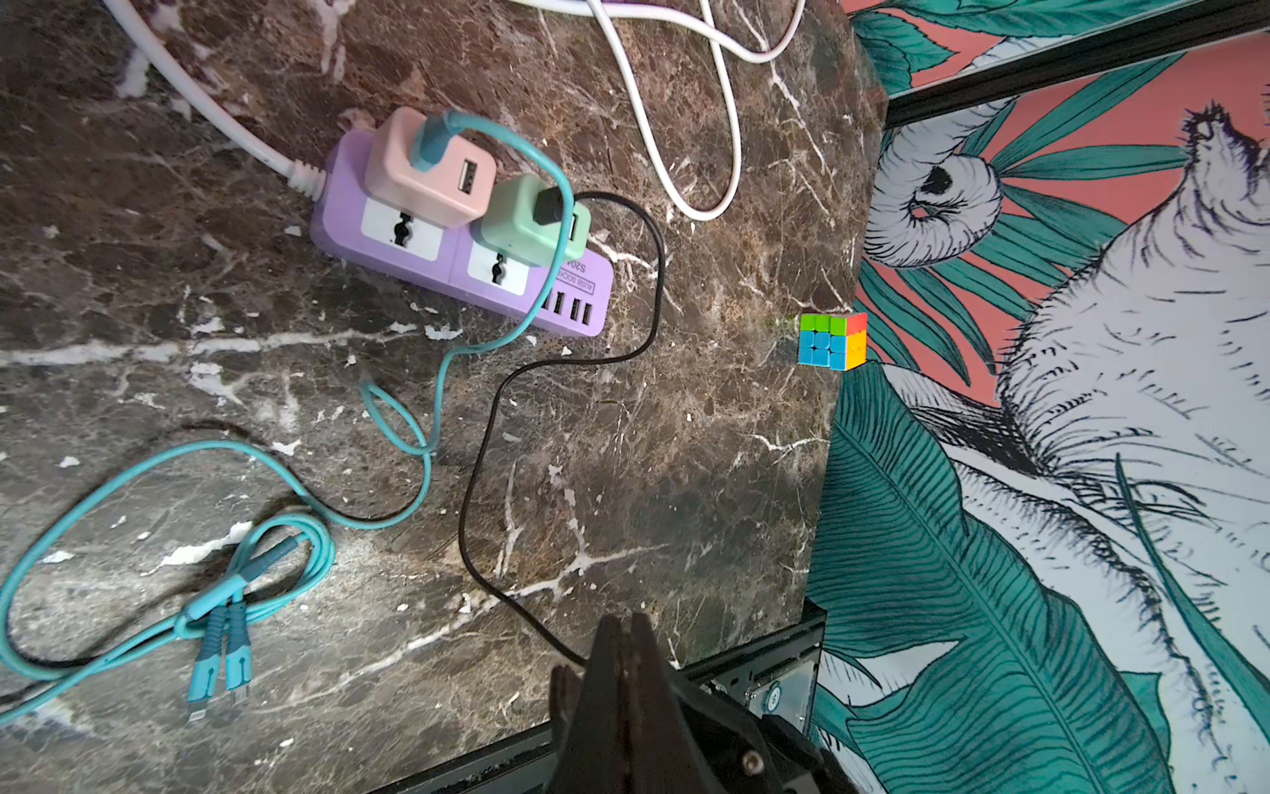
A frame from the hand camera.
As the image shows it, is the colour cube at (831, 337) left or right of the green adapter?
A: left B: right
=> B
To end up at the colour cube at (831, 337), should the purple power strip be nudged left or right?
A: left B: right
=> B
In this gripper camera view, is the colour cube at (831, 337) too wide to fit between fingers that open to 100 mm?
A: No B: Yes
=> A
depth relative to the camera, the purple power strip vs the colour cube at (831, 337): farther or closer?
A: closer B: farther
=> A
